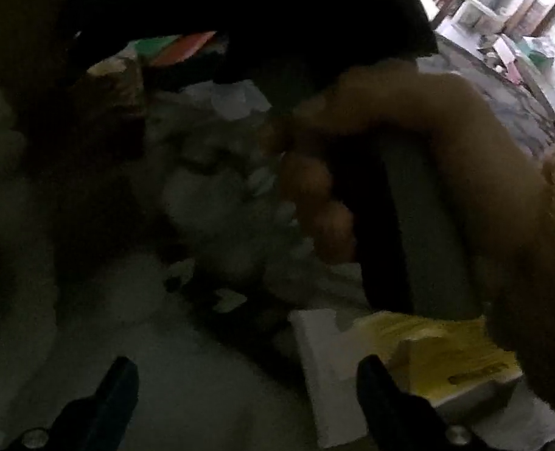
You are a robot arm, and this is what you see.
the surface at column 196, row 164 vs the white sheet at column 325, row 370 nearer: the white sheet at column 325, row 370
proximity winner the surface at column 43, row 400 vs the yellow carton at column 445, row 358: the surface at column 43, row 400
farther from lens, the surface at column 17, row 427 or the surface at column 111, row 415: the surface at column 17, row 427
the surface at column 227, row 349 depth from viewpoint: 0.182 m
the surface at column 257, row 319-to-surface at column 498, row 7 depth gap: 3.393 m
